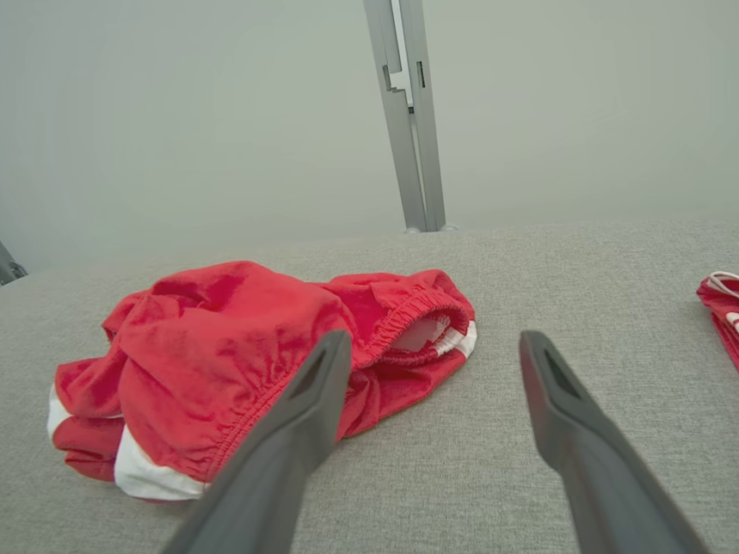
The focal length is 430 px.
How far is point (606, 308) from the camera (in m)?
0.31
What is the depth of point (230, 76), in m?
0.68
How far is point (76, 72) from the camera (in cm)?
70.8
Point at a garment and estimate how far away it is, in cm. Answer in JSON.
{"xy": [157, 405], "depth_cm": 20.1}
